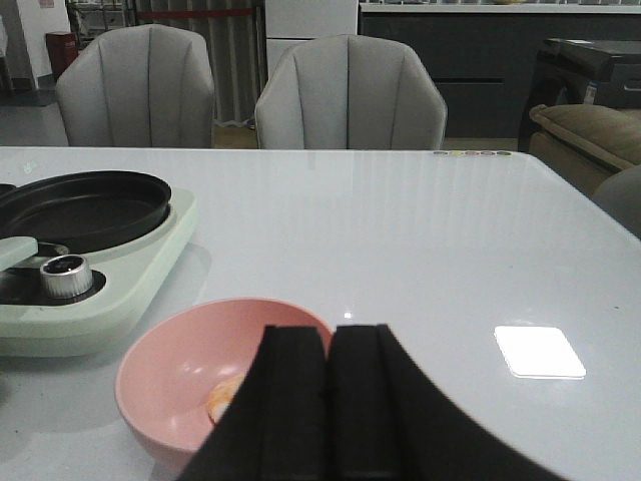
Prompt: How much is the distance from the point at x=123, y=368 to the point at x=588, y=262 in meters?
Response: 0.491

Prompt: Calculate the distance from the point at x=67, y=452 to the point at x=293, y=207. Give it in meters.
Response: 0.422

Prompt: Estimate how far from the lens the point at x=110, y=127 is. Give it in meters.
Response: 1.427

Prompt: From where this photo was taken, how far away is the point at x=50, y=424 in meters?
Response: 0.328

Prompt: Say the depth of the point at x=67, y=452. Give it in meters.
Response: 0.309

